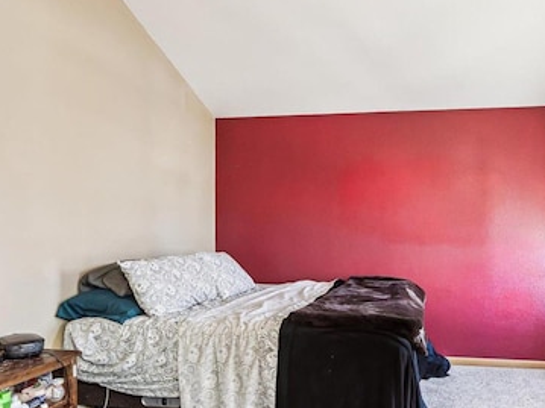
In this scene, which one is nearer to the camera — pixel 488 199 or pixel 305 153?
pixel 488 199

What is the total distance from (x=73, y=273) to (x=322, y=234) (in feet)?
6.97

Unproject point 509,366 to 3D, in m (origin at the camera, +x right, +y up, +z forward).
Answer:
(2.08, -1.42, 3.35)

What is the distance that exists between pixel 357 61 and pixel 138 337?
254 centimetres

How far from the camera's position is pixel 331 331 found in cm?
212

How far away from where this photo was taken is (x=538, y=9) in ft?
8.83

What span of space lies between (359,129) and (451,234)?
1.30m

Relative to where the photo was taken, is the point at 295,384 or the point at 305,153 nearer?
the point at 295,384

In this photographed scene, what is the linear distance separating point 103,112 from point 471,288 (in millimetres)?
3174

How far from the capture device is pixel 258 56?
12.0 feet

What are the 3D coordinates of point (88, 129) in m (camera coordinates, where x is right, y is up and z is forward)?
(-1.10, 0.44, 2.99)

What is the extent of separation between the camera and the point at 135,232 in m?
3.34

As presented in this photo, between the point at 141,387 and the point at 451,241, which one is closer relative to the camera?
the point at 141,387

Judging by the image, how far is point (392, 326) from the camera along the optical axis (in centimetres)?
203

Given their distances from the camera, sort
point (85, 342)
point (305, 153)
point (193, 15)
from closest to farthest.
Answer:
1. point (85, 342)
2. point (193, 15)
3. point (305, 153)

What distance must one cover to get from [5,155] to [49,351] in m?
1.00

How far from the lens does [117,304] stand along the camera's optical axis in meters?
2.60

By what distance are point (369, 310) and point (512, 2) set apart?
2167mm

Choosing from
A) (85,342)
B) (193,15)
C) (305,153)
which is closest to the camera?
(85,342)

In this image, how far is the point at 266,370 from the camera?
2.20 meters

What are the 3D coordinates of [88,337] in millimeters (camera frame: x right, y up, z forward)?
(-1006, -767, 2580)

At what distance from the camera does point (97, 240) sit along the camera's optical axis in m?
2.99

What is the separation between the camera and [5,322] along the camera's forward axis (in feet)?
7.81
